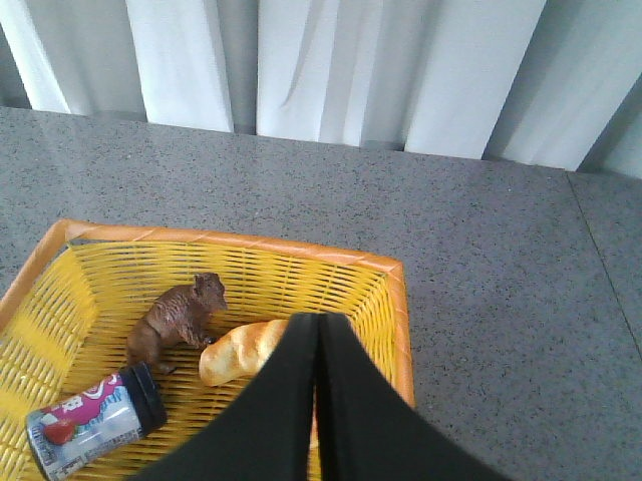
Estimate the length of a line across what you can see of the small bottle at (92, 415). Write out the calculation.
Actual span ≈ 4.2 cm
Edge pixels: (81, 392), (109, 450)
Apparent span = √((109 - 81)² + (450 - 392)²) = 64 px
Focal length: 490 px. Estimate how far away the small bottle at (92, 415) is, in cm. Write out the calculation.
Depth = focal length × actual span / apparent span = 490 × 4.2 / 64 = 32.2 cm
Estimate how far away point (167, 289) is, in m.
0.420
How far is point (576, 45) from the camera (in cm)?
49.6
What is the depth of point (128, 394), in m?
0.331
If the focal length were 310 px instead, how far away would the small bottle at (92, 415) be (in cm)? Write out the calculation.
Depth = focal length × actual span / apparent span = 310 × 4.2 / 64 = 20.3 cm
